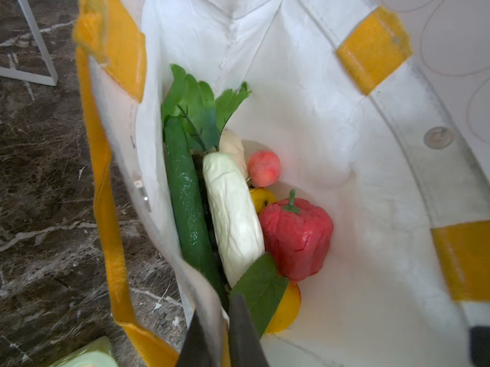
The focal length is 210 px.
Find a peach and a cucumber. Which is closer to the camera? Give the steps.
Peach: pixel (264, 163), depth ≈ 24.0 cm
Cucumber: pixel (183, 183), depth ≈ 19.3 cm
Depths: 19.3 < 24.0
Closer: cucumber
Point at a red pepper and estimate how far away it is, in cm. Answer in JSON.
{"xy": [296, 224], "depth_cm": 19.5}
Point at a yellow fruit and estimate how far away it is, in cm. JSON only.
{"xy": [288, 310], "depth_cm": 21.5}
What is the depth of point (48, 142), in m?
0.253
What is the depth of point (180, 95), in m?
0.188
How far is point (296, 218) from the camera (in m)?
0.198
